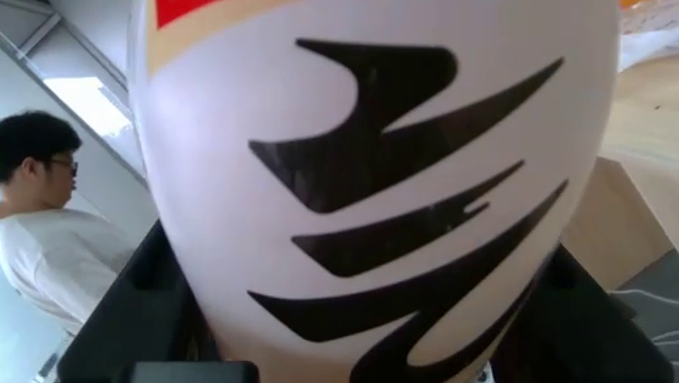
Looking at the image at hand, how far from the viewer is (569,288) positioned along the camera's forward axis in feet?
0.274

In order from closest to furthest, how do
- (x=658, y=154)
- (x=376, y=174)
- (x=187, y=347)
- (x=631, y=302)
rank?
1. (x=376, y=174)
2. (x=187, y=347)
3. (x=658, y=154)
4. (x=631, y=302)

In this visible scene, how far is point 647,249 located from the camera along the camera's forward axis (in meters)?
1.347

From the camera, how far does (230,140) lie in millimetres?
53

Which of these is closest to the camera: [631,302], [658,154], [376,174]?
[376,174]

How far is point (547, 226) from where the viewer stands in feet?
0.217

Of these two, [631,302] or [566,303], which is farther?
[631,302]

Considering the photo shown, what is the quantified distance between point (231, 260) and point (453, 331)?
36 millimetres

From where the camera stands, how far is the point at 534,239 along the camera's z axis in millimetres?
65

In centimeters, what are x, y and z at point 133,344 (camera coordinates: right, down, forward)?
(-3.3, 2.5, 6.8)

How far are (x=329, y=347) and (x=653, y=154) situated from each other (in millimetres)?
416

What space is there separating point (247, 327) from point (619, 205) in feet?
4.797

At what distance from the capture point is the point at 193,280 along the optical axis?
7.2cm

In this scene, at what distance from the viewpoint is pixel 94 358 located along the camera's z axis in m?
0.065

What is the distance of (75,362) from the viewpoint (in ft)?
0.208

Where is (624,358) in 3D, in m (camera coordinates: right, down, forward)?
(0.043, 0.026, 0.070)

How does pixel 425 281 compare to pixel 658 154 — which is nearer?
pixel 425 281

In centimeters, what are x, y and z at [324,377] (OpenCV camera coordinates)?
(-0.3, 3.1, 7.2)

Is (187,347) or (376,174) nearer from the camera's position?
(376,174)

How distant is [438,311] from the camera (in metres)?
0.065

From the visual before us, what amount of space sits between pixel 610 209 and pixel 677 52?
973 mm
